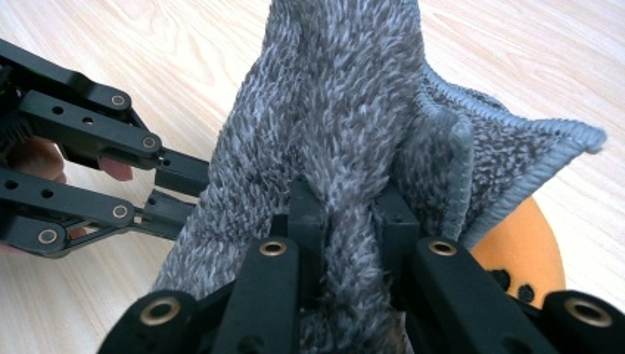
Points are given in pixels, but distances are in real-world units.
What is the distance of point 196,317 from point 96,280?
0.19 metres

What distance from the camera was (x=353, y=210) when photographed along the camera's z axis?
0.09 meters

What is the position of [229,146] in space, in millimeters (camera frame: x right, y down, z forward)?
(-25, -9, 96)

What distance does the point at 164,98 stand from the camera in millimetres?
265

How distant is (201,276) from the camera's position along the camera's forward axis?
9.8 cm

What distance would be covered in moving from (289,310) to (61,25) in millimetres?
389

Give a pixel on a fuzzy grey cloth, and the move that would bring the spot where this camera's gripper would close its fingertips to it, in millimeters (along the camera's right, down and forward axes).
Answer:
(339, 95), offset (-2, -30, -28)

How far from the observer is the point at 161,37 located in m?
0.29

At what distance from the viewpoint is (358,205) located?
0.09 m

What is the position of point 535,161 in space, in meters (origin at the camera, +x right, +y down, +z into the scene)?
(0.060, -0.004, 0.084)

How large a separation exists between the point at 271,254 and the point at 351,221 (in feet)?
0.08

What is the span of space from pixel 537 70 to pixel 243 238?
27.8cm

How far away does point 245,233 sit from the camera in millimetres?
101

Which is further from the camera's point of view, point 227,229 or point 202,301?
point 227,229

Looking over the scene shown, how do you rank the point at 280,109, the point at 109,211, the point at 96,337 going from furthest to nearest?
the point at 96,337
the point at 109,211
the point at 280,109

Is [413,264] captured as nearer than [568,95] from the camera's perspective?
Yes

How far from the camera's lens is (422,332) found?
0.223 feet

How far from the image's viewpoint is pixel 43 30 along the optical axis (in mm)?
307
